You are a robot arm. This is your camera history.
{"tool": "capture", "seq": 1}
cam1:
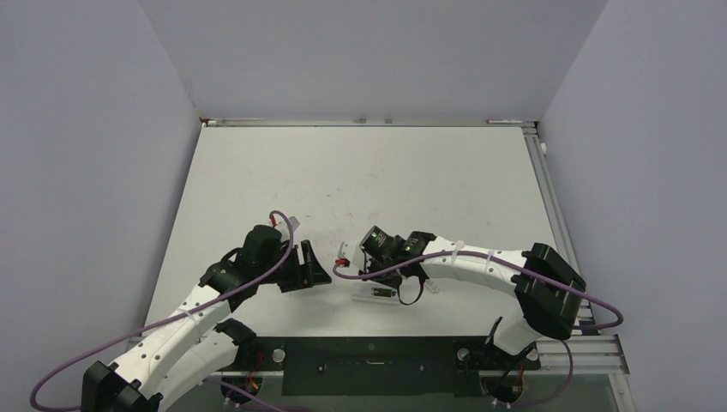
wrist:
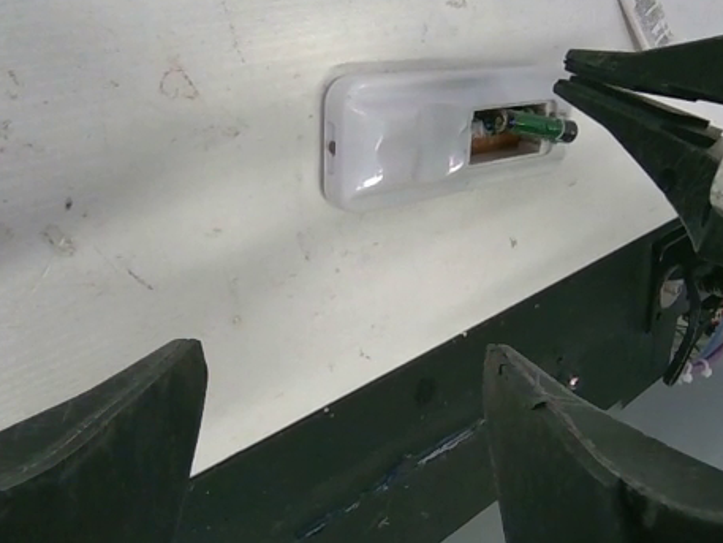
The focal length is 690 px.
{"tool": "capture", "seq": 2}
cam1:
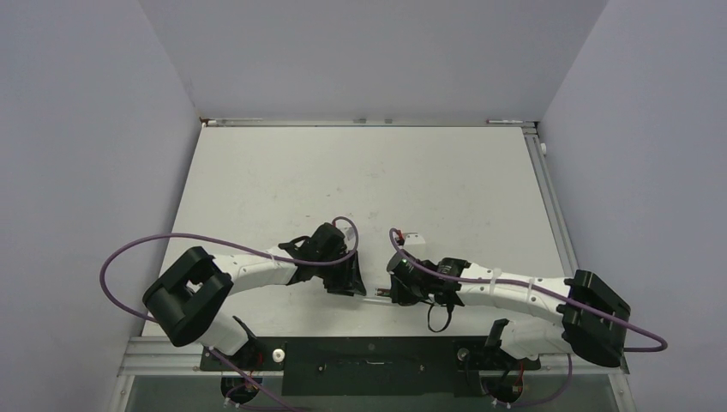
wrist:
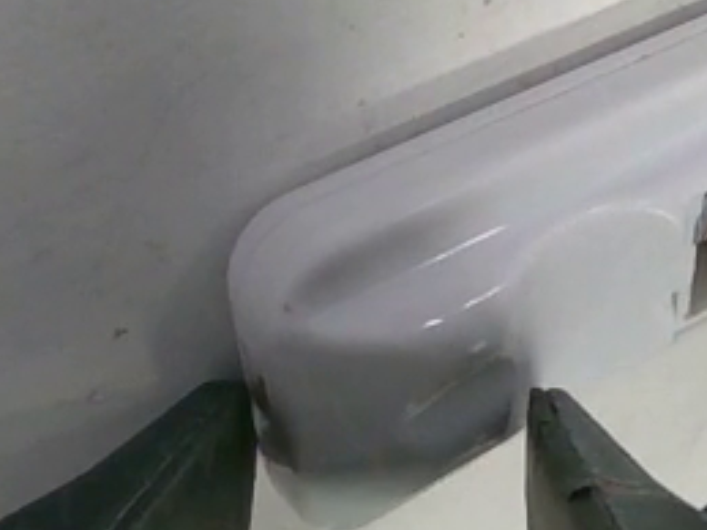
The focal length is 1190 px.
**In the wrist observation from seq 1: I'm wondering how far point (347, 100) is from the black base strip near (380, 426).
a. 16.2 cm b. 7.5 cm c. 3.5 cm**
a.

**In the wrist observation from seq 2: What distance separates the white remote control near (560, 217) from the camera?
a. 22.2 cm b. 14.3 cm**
b.

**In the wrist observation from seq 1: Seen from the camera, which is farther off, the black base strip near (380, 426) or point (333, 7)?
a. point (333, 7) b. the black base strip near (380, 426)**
b.

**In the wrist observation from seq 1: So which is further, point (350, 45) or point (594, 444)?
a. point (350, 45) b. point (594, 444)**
a.

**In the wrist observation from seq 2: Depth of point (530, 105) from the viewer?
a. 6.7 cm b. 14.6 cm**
b.

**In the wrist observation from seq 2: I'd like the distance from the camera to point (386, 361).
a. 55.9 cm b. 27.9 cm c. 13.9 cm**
c.

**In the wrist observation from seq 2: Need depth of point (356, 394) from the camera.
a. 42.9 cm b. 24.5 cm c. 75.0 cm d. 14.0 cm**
d.

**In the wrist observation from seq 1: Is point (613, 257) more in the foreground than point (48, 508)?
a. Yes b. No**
b.

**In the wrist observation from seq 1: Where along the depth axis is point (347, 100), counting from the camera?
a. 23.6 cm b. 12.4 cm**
a.

